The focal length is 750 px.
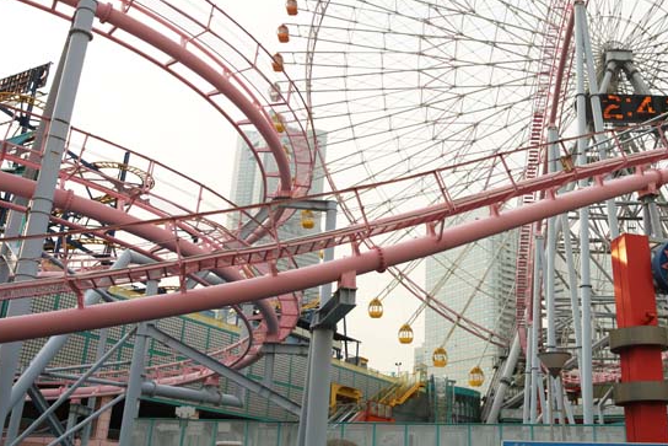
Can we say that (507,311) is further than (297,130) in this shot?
Yes

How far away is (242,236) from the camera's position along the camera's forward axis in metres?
17.1

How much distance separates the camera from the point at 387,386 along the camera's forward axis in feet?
149

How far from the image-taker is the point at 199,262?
1201 cm

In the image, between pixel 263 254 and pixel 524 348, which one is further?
pixel 524 348

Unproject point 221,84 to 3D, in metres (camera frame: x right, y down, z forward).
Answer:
(-2.02, -2.55, 14.09)

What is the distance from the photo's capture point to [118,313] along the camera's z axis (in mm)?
11470

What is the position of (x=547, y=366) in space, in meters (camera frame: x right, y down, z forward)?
(4.42, 2.99, 15.23)

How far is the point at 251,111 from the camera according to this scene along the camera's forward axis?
583 inches

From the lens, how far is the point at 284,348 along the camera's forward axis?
125 ft

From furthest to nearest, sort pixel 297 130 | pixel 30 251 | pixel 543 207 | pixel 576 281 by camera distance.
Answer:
pixel 576 281, pixel 297 130, pixel 543 207, pixel 30 251

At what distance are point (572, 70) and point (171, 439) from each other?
17.0m

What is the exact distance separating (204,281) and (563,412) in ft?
42.5

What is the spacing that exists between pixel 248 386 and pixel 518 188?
914 centimetres

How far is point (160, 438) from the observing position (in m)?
22.5

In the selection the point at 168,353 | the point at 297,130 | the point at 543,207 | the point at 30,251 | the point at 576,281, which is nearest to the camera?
the point at 30,251

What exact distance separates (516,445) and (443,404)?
3655 cm

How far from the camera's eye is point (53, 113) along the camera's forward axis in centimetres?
1223

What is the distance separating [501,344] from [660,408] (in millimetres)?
27269

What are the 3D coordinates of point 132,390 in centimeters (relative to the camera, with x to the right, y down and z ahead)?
(-424, 355, 1689)

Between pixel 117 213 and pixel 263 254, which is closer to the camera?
pixel 263 254

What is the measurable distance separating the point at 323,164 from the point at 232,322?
27.0 meters

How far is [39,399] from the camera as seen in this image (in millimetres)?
17295
